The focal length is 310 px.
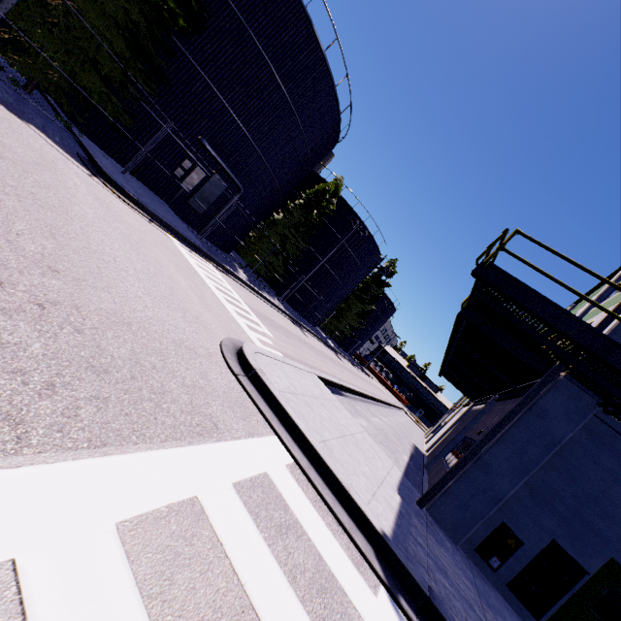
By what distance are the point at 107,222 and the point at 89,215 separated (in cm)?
57

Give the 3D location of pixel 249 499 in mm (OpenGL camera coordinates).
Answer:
(-657, -2044, -3363)

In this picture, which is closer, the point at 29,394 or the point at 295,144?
the point at 29,394

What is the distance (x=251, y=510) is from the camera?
3.24 metres

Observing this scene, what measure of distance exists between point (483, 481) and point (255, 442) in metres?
6.59

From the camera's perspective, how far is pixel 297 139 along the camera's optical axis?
19688 millimetres

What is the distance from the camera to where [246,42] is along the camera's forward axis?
15297mm

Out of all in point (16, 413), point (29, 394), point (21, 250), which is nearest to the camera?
point (16, 413)

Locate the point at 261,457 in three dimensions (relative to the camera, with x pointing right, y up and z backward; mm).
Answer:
(-670, -2010, -4246)

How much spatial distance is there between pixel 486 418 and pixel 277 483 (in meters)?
12.7

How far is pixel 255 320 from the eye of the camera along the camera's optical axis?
1198 cm

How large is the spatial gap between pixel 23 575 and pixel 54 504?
1.31ft

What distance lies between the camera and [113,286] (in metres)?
4.80

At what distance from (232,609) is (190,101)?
745 inches

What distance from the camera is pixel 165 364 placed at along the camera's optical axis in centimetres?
420

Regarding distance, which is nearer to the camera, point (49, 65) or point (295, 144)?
point (49, 65)

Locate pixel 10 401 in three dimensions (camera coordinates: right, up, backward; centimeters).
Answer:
(-210, -64, -218)

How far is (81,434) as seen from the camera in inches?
94.8

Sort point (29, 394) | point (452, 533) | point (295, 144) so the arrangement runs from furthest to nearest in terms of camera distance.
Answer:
point (295, 144) → point (452, 533) → point (29, 394)

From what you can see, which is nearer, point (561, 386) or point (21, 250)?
point (21, 250)

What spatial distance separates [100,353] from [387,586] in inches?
181

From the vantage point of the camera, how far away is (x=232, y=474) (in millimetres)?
3457

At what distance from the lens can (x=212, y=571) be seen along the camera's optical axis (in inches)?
92.6
